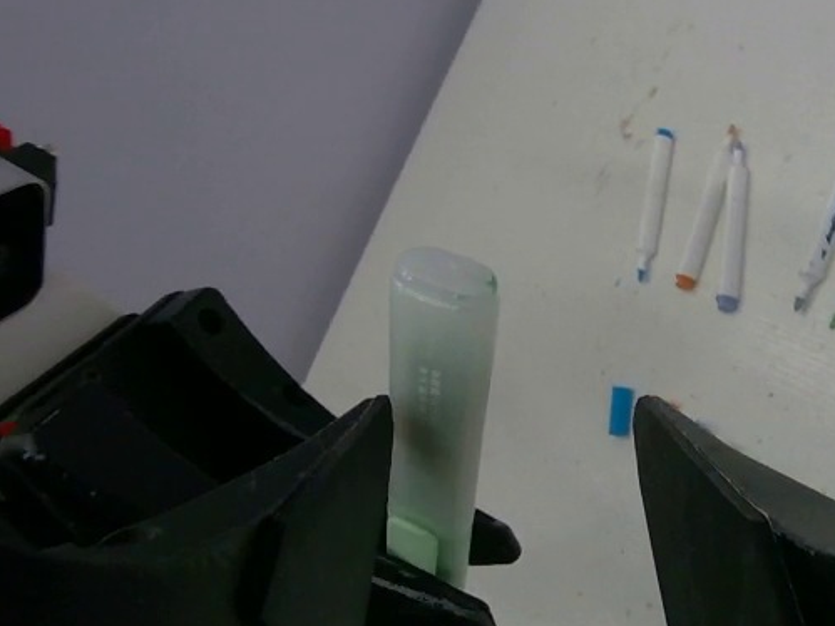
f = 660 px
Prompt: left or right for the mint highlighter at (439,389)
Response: For the mint highlighter at (439,389), it's left.

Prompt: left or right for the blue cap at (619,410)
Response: For the blue cap at (619,410), it's right.

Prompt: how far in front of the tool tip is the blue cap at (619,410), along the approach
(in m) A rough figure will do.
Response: That'd be 0.13 m.

